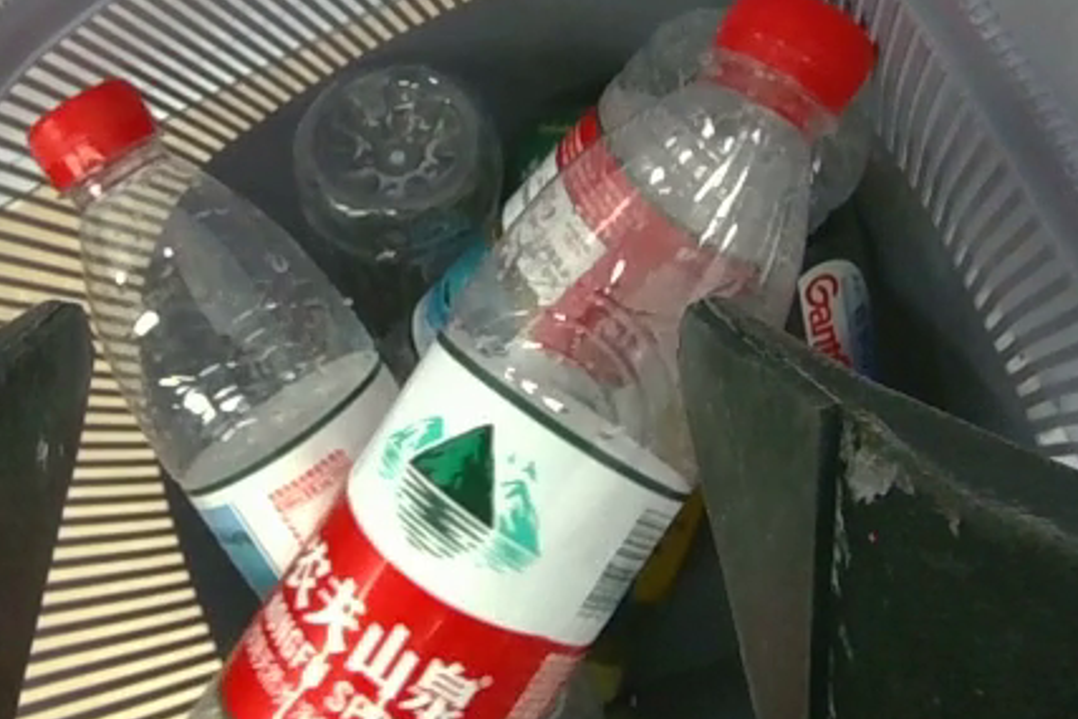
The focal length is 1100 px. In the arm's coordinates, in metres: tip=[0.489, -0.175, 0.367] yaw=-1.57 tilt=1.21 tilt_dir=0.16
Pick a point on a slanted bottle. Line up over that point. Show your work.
Slanted bottle: at (569, 442)
Where the gripper would land: (542, 379)
Offset right in the image ≈ 0.005 m
Offset up in the image ≈ -0.013 m
Image right, in the arm's axes = (cos(yaw), sin(yaw)) = (cos(-1.57), sin(-1.57)) = (0.001, -1.000)
Image up, in the arm's axes = (-sin(yaw), cos(yaw)) = (1.000, 0.001)
Move = offset right * image right + offset up * image up = 0.005 * (0.001, -1.000) + (-0.013) * (1.000, 0.001) = (-0.013, -0.005) m
New position = tip + move = (0.489, -0.175) + (-0.013, -0.005) = (0.476, -0.180) m
Length of the move = sqrt((-0.013)^2 + (-0.005)^2) = 0.014 m
Lined up to begin with (within 0.02 m)? 0.014 < 0.02, so yes
